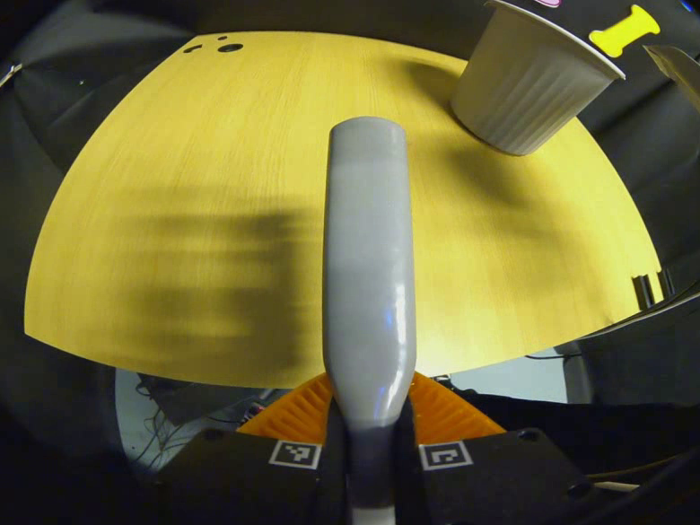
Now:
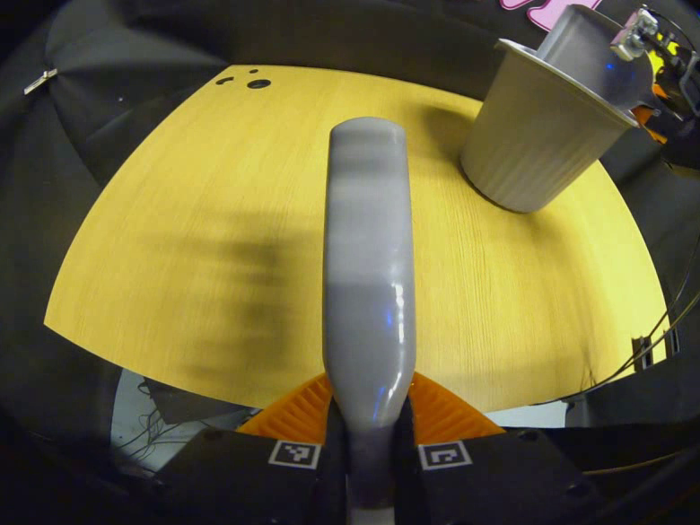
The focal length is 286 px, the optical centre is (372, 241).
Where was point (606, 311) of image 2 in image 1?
[603, 256]
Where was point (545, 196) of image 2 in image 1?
[539, 138]
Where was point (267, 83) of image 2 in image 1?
[239, 46]
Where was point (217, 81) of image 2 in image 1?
[184, 50]
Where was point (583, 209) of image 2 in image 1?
[567, 162]
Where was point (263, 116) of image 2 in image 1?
[238, 80]
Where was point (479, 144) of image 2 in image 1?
[469, 96]
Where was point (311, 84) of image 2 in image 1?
[285, 47]
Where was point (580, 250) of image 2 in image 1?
[570, 200]
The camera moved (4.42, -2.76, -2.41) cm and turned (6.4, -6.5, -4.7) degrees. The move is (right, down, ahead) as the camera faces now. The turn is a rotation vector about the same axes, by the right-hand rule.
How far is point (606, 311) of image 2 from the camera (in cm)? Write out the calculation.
In image 1: (603, 256)
Lens distortion: too large to triangulate
Estimated depth ≈ 36.3 cm
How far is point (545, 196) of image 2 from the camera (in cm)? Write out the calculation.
In image 1: (539, 138)
Lens distortion: too large to triangulate
Estimated depth ≈ 38.2 cm
